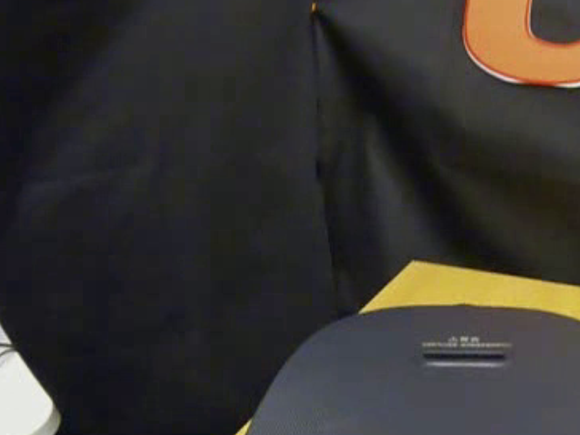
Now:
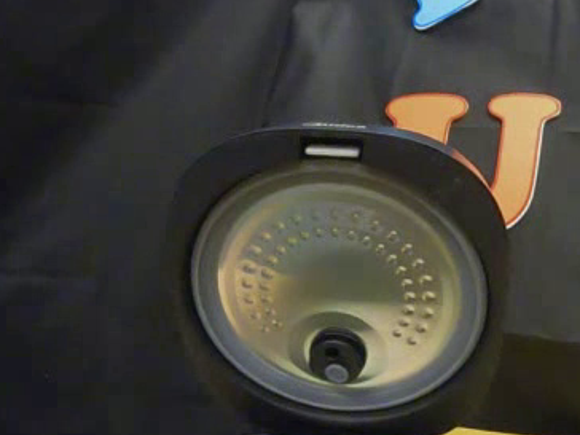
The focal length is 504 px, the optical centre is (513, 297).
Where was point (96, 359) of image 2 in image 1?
[168, 250]
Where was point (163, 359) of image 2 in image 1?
[240, 237]
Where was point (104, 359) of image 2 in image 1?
[177, 248]
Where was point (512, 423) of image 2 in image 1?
out of view
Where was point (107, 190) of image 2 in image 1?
[153, 77]
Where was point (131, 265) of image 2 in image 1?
[193, 147]
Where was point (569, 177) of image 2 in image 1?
out of view
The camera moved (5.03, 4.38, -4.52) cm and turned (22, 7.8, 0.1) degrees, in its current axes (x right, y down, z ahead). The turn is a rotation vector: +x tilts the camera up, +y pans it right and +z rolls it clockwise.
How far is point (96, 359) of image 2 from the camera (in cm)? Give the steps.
Match in image 1: (168, 250)
Lens distortion: too large to triangulate
Depth by eye ≈ 63.1 cm
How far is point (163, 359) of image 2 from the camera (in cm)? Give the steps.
Match in image 1: (240, 237)
Lens distortion: too large to triangulate
Depth by eye ≈ 73.4 cm
